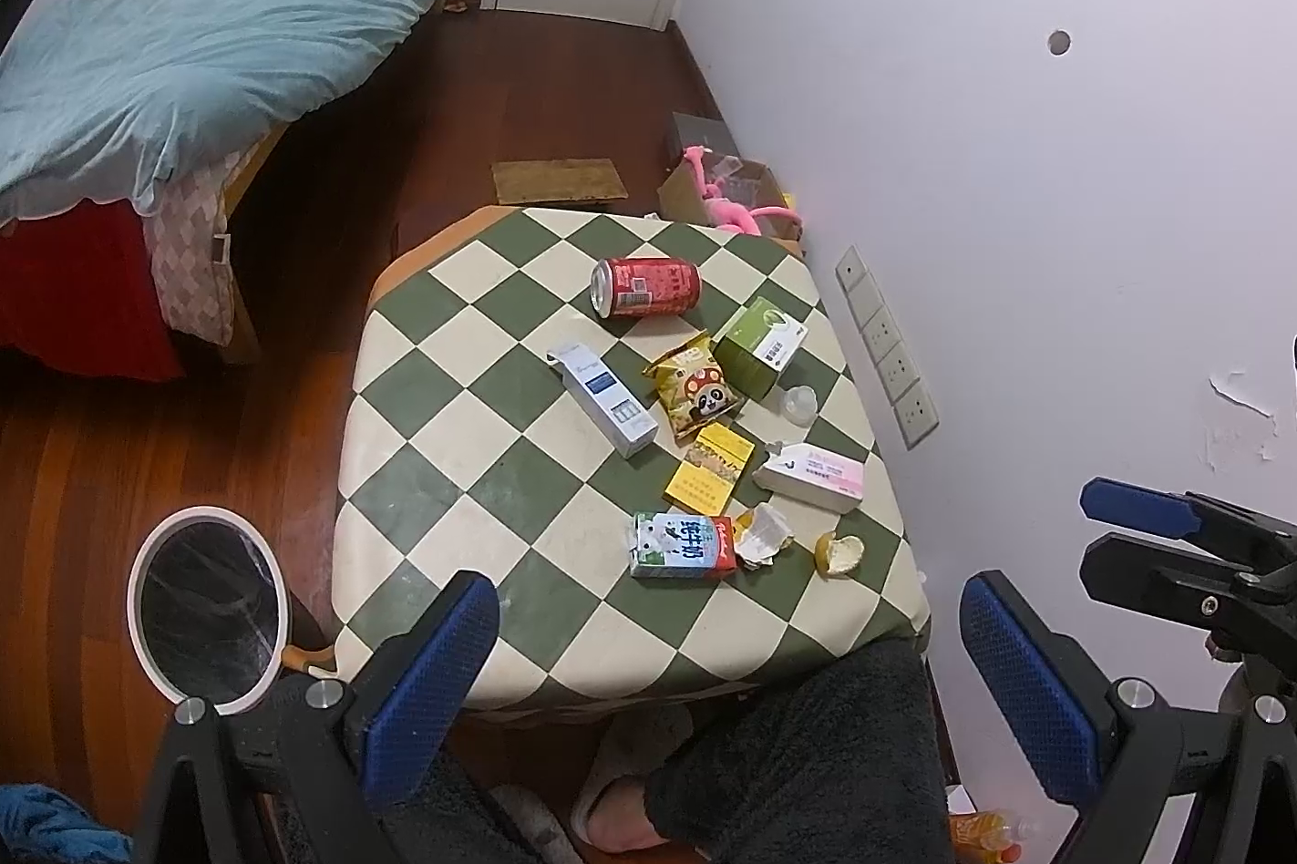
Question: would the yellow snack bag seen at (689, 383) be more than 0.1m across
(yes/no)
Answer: No.

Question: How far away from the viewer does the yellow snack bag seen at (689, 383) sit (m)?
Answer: 0.550m.

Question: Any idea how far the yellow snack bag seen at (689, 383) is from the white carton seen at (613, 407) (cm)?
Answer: 8.1cm.

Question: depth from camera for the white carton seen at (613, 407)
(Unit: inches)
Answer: 20.3in.

